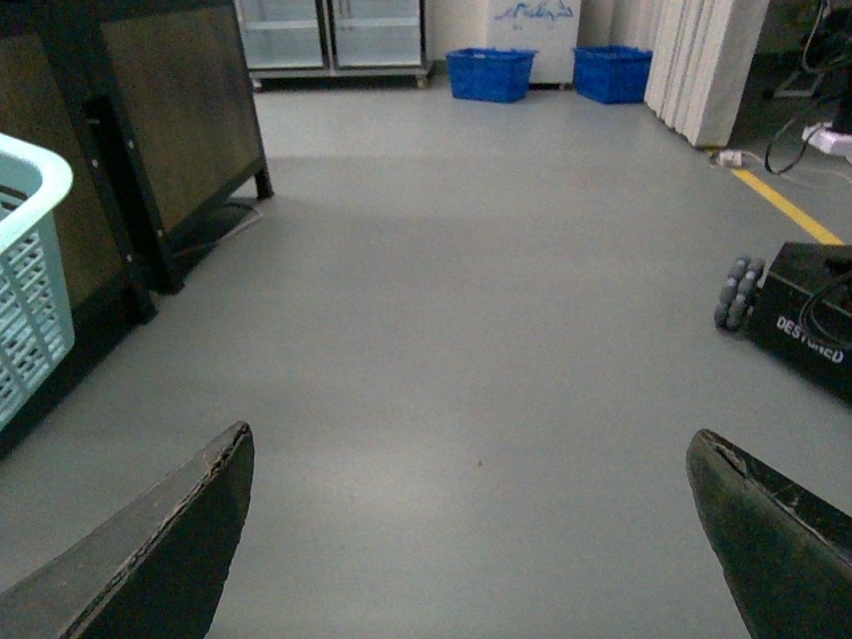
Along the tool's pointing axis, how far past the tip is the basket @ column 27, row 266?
11.2in

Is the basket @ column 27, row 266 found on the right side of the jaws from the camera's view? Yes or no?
no

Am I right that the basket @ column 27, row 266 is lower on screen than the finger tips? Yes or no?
no

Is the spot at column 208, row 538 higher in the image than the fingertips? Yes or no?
no

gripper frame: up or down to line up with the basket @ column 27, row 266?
down

